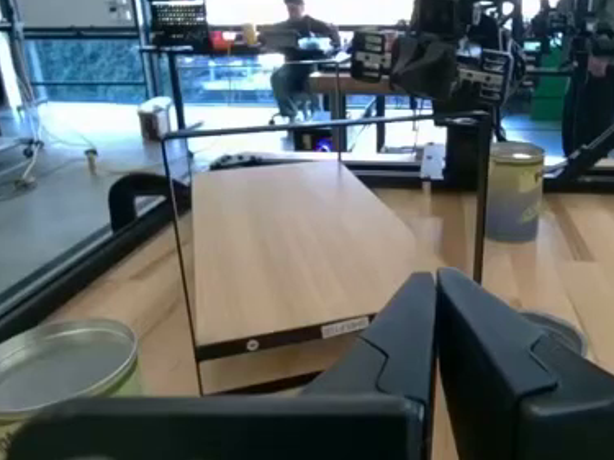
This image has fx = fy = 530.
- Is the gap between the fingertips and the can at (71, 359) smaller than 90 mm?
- No.
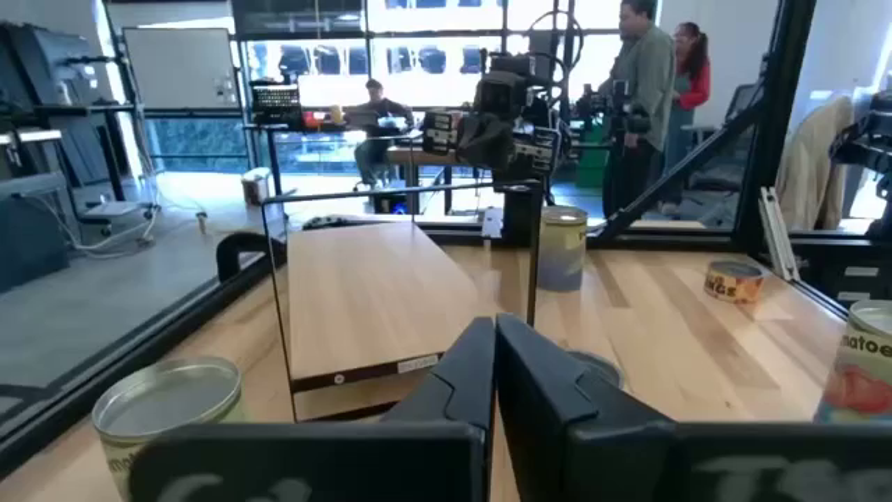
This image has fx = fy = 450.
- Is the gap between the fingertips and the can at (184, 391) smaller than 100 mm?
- No.
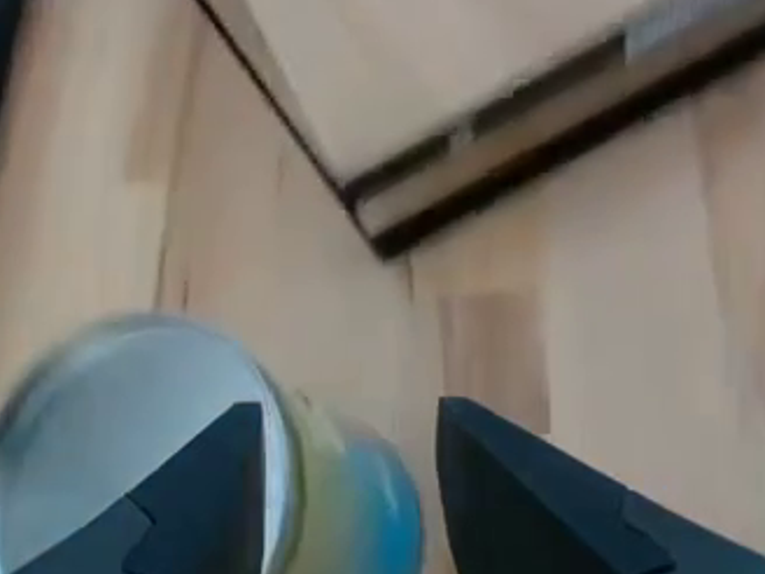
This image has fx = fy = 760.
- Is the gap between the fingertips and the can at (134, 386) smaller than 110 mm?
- Yes.
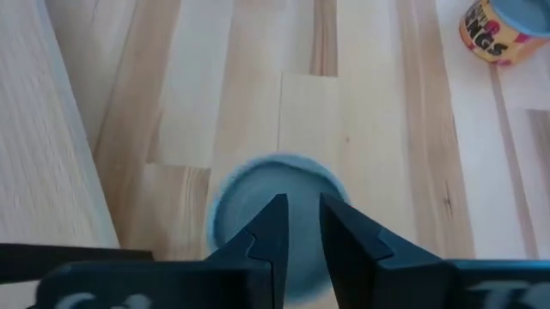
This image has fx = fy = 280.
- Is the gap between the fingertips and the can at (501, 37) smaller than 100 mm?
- No.
